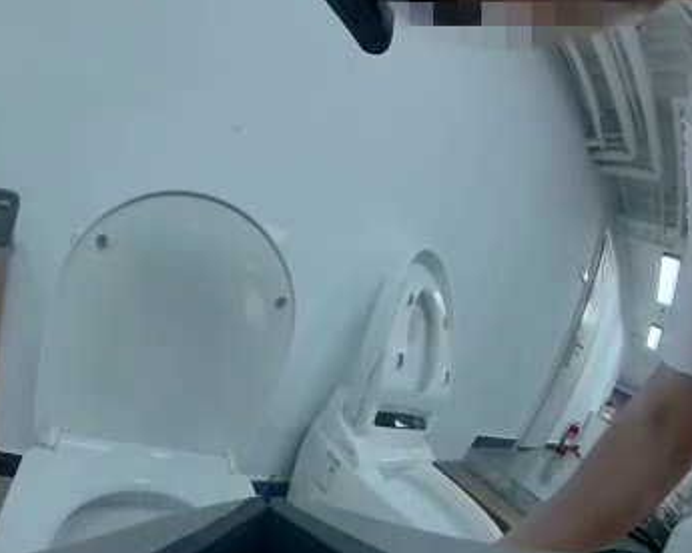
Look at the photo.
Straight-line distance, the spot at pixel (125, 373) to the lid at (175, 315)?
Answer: 11.2 centimetres
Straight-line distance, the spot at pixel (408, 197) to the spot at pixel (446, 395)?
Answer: 65.6 centimetres
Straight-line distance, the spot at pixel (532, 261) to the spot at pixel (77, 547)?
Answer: 197.8 centimetres
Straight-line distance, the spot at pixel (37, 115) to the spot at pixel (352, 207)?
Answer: 80.1 centimetres
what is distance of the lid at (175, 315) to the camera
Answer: 37.3 centimetres
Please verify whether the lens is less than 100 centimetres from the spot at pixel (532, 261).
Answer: no
